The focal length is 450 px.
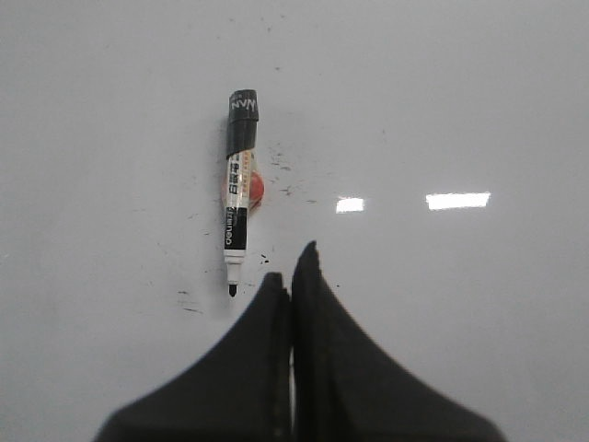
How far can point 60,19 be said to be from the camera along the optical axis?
0.345m

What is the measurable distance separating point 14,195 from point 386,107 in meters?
0.279

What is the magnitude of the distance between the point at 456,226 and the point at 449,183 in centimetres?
3.1

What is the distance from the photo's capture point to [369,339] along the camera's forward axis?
88 mm

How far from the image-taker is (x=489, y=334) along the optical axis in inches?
12.28

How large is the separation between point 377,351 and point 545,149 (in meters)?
0.302

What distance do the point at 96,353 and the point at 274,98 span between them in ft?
0.722

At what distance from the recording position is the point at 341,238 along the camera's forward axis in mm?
322

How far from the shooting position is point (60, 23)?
34.5cm

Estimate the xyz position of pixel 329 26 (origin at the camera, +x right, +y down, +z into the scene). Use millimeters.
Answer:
(25, -130, 337)

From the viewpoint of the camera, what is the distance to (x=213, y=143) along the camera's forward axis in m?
0.331

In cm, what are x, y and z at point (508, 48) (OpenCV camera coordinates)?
(15.6, -11.2, 33.4)

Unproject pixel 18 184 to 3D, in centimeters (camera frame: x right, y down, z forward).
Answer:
(-20.2, -1.2, 33.3)

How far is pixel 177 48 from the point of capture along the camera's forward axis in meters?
0.339

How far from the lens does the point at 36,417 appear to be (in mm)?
314

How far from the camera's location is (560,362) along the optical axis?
30.9cm

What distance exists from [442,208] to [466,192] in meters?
0.021

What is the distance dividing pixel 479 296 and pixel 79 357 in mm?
282

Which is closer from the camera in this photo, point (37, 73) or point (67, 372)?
point (67, 372)
